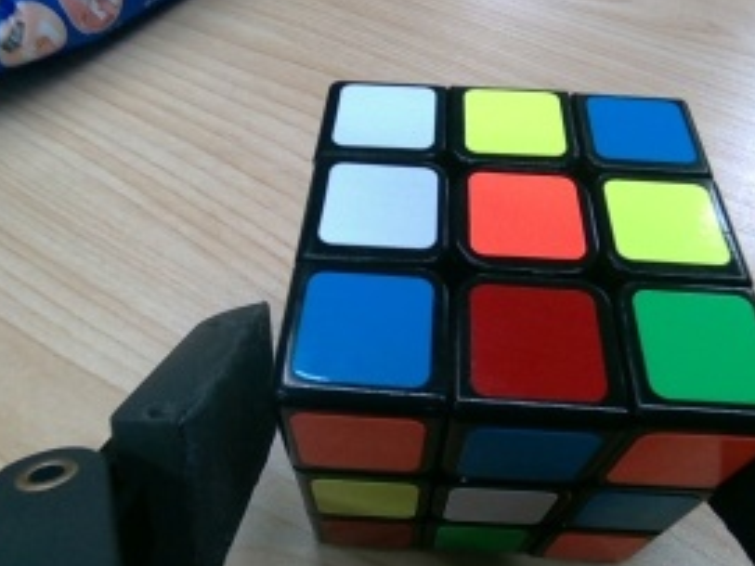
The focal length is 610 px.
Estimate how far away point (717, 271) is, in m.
0.069
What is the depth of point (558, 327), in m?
0.064
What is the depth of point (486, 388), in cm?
5.9
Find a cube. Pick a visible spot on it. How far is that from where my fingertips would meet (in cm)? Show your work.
Where the fingertips would meet: at (466, 341), depth ≈ 11.2 cm
Cube: at (527, 308), depth ≈ 6.5 cm
Forward = object depth − fingertip depth = 6.5 − 11.2 = -4.7 cm
Right of the fingertips ≈ 0.3 cm
Down from the fingertips ≈ -0.6 cm
Distance = √(forward² + right² + down²) = √((-4.7)² + 0.3² + (-0.6)²) = 4.7 cm
